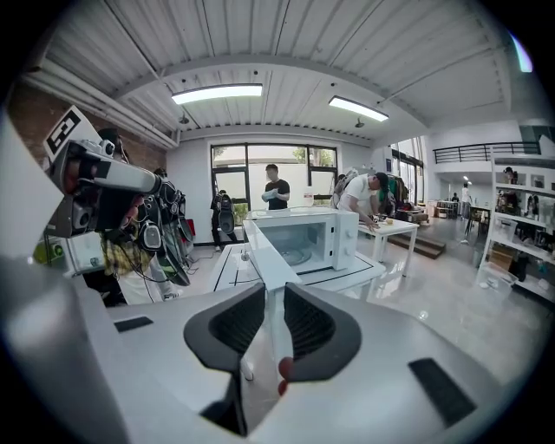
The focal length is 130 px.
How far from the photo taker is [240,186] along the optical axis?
3333 mm

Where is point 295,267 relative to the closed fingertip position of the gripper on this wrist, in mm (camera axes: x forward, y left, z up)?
(434, -83, -154)

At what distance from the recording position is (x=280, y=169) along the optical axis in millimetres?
3459

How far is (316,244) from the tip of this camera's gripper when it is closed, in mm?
550

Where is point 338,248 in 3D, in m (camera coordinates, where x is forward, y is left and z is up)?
(0.512, -0.255, -0.122)

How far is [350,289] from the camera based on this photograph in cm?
44.9

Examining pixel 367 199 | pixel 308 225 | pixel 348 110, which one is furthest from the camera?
pixel 348 110

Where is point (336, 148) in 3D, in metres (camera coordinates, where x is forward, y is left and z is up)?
(3.526, -1.779, 2.153)

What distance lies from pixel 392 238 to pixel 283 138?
381.9cm

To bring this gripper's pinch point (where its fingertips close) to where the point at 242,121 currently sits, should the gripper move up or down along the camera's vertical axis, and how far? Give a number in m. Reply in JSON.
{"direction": "up", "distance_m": 2.292}

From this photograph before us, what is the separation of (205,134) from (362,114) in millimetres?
3293

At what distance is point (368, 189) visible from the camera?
150.5 centimetres

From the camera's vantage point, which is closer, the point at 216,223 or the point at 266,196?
the point at 266,196

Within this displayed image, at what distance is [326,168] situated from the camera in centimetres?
365.0

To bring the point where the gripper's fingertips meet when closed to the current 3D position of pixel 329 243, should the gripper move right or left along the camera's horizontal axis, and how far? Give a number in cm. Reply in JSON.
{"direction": "right", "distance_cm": 22.7}

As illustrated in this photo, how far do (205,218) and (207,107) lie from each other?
249.1cm

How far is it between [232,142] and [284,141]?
4.452 feet

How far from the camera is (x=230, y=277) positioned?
21.45 inches

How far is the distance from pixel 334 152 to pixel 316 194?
57.83 inches

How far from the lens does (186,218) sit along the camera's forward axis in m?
2.954

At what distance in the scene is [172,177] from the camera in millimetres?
2700

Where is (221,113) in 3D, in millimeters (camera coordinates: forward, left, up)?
(2109, 1134, 2151)

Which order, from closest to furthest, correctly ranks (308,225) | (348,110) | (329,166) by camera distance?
(308,225)
(348,110)
(329,166)

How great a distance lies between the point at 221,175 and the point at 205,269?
91.65 inches

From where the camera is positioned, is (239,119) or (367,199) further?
(239,119)

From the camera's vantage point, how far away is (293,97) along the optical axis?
181.8 centimetres

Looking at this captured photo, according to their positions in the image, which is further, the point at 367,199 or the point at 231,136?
the point at 231,136
